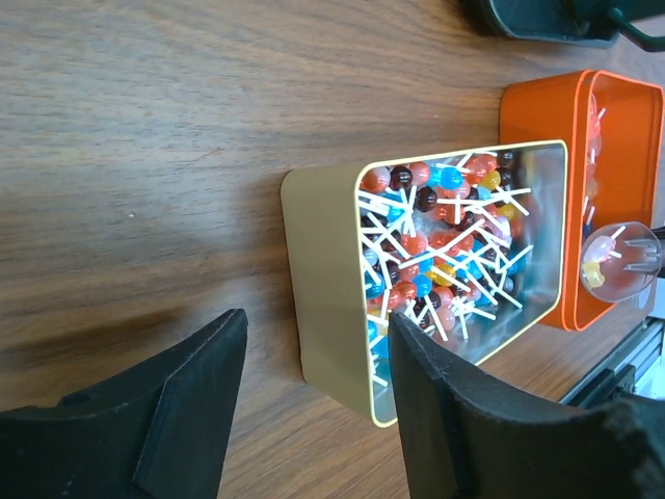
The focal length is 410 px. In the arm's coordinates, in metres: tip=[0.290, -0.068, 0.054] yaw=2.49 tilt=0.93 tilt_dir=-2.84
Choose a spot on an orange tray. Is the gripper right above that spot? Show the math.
Orange tray: pixel (548, 108)
Spot straight below the gripper: (257, 296)
Gap right in the image: about 0.201 m
Gap up in the image: about 0.106 m
Image right, in the arm's axes = (cos(yaw), sin(yaw)) = (cos(2.49), sin(2.49)) = (-0.795, 0.606)
Image up, in the arm's axes = (-sin(yaw), cos(yaw)) = (-0.606, -0.795)
Move = gap right * image right + gap up * image up = 0.201 * (-0.795, 0.606) + 0.106 * (-0.606, -0.795) = (-0.224, 0.038) m
Goal = tip + move = (0.290, -0.068) + (-0.224, 0.038) = (0.066, -0.030) m
Length of the move = sqrt((-0.224)^2 + 0.038^2) = 0.227 m
Lined up (within 0.02 m)? 0.227 >= 0.02, so no
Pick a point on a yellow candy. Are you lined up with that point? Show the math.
Yellow candy: pixel (490, 182)
Spot straight below the gripper: (257, 296)
Gap right in the image: about 0.168 m
Gap up in the image: about 0.057 m
Image right, in the arm's axes = (cos(yaw), sin(yaw)) = (cos(2.49), sin(2.49)) = (-0.795, 0.606)
Image up, in the arm's axes = (-sin(yaw), cos(yaw)) = (-0.606, -0.795)
Move = gap right * image right + gap up * image up = 0.168 * (-0.795, 0.606) + 0.057 * (-0.606, -0.795) = (-0.168, 0.056) m
Goal = tip + move = (0.290, -0.068) + (-0.168, 0.056) = (0.122, -0.012) m
Length of the move = sqrt((-0.168)^2 + 0.056^2) = 0.177 m
Lined up (within 0.02 m)? 0.177 >= 0.02, so no
